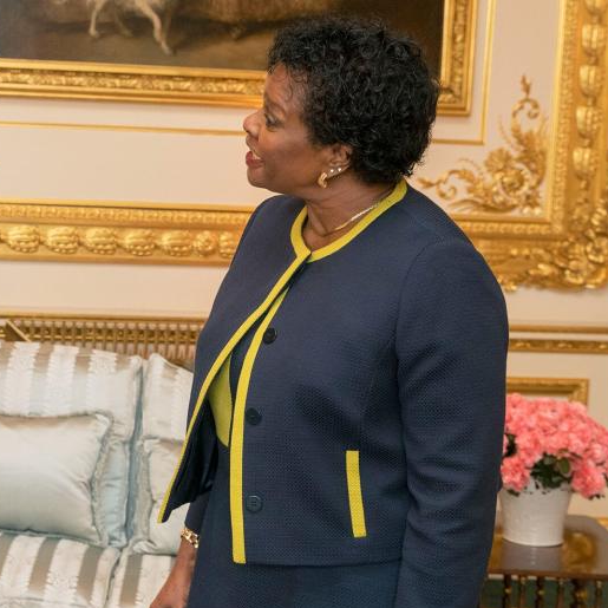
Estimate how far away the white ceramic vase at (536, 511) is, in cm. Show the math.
Endpoints: (500, 511), (568, 511)
Physical size ~ 19.6 cm
Size in the image = 568 - 500 = 68 px
Focal length ~ 1350 px
Depth = focal length * physical size / size in the image = 1350 * 19.6 / 68 = 389.1 cm
